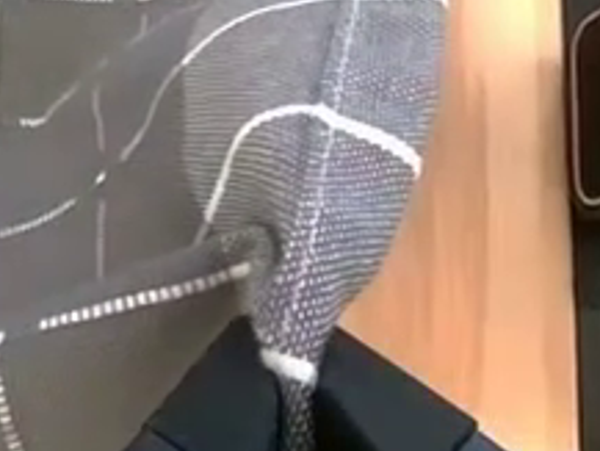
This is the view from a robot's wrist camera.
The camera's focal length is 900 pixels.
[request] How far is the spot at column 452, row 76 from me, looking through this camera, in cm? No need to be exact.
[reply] Estimated at 21 centimetres.
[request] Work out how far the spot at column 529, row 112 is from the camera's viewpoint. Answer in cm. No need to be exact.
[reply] Somewhere near 22 centimetres.
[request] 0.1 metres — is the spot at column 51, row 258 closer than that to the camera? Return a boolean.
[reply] False
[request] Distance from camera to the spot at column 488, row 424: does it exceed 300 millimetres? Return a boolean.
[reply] False
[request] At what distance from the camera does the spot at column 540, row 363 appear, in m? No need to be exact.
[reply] 0.20 metres from the camera.
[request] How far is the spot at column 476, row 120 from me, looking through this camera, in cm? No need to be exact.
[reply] It's roughly 21 centimetres from the lens.
